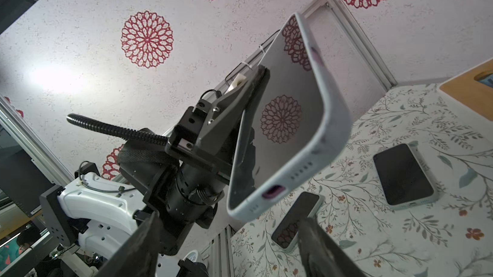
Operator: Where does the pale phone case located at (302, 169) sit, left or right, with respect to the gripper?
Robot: Right.
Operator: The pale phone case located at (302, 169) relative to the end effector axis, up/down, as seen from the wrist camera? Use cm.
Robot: 4.3 cm up.
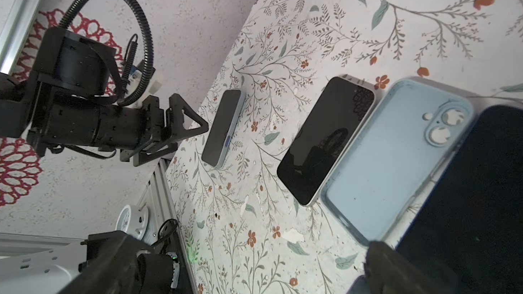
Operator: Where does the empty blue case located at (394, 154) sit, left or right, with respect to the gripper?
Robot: Right.
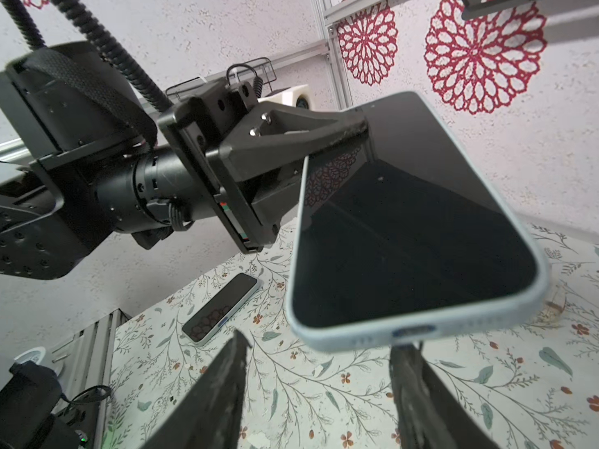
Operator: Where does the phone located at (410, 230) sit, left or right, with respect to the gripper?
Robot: Right.
